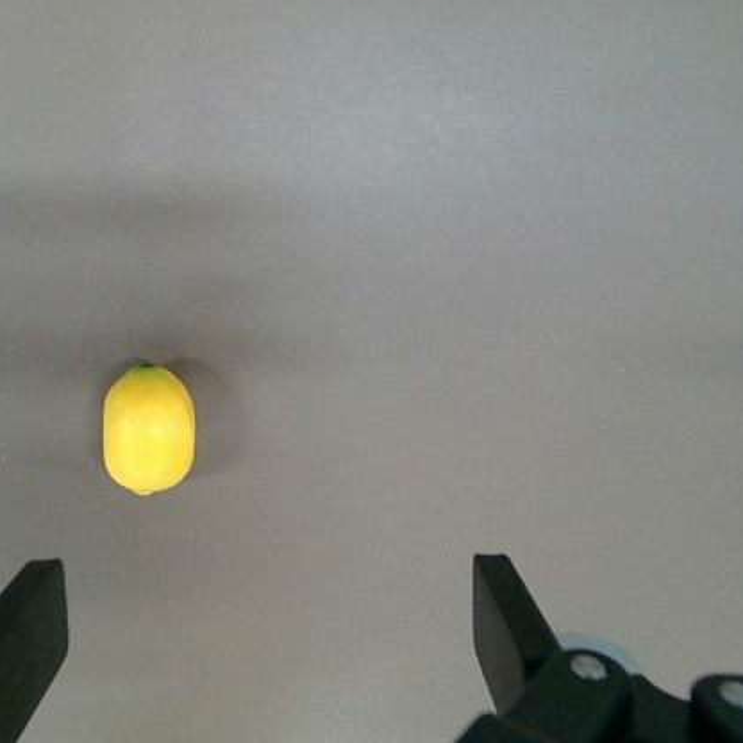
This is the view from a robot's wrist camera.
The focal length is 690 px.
Gripper aimed at the lemon, within 4 cm? Reply YES or NO. -> NO.
What's the range from the camera to the lemon in centimeters? -> Approx. 44.1 cm.
